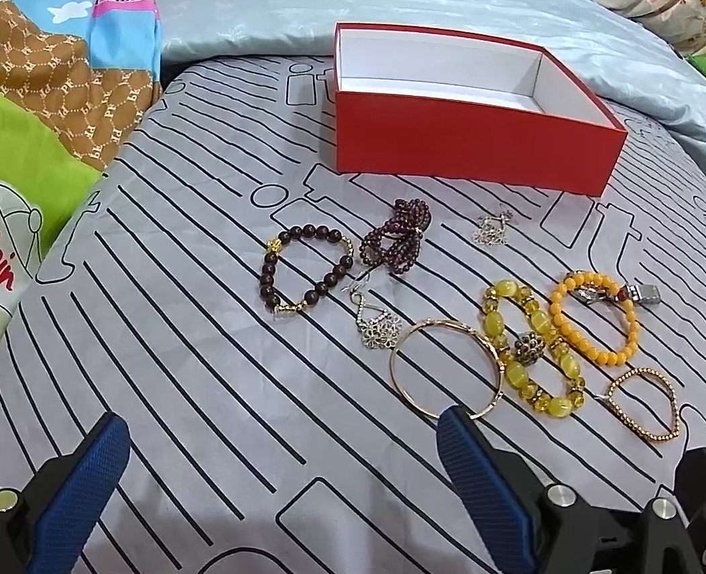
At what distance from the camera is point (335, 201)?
277mm

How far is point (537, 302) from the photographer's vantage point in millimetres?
229

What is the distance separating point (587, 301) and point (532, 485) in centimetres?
19.8

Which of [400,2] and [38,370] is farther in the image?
[400,2]

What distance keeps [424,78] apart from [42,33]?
44.6cm

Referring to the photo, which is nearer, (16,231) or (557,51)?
(16,231)

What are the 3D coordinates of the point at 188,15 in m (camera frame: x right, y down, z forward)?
(-0.222, -0.405, 0.476)

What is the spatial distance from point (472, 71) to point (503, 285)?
0.936ft

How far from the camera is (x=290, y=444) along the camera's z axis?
17.7 cm

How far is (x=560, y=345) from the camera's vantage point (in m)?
0.214

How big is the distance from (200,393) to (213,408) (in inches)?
0.41

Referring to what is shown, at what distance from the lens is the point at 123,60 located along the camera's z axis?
384 mm

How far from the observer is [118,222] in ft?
0.831

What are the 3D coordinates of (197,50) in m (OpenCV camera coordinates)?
(-0.176, -0.290, 0.415)

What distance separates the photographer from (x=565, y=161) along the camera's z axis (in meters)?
0.279

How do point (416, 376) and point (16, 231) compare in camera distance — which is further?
point (16, 231)

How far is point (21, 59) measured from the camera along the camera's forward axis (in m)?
0.267

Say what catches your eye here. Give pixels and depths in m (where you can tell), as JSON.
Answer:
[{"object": "gold bead chain", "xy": [643, 401]}, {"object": "empty red box", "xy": [471, 145], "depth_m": 0.275}, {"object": "yellow chunky bracelet", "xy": [530, 357]}, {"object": "dark bead bracelet", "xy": [309, 277]}, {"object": "purple bead strand", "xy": [397, 238]}, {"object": "thin gold bangle", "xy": [446, 369]}]
